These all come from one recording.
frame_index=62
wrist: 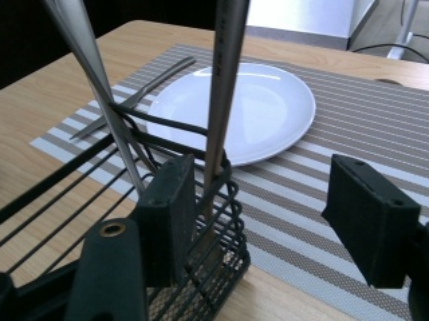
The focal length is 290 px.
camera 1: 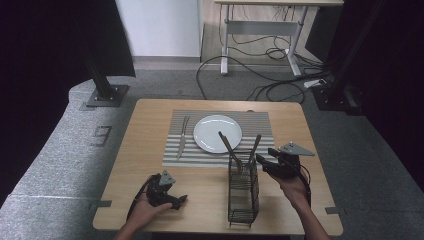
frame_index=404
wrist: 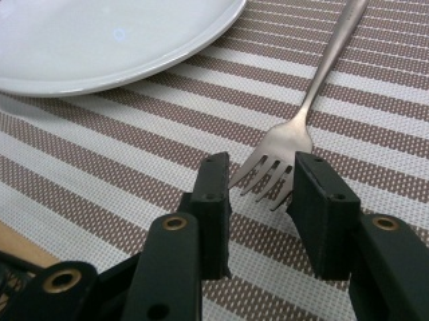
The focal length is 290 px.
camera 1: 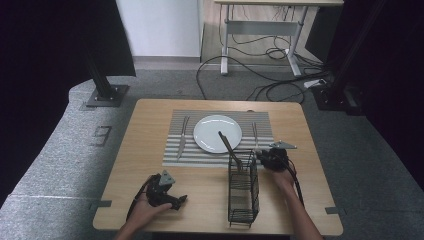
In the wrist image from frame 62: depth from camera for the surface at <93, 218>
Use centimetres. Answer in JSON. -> {"result_cm": 28.8}
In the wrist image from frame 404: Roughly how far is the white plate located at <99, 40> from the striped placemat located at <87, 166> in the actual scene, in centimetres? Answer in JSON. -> {"result_cm": 11.1}
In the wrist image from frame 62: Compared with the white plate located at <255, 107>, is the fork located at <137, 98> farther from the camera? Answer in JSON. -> {"result": true}
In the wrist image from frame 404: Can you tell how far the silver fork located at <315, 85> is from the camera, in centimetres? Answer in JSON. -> {"result_cm": 14.8}
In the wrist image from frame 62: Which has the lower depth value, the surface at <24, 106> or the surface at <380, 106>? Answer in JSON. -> {"result": "surface at <380, 106>"}
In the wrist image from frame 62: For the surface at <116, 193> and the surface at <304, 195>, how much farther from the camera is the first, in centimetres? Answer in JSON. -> {"result_cm": 4.2}
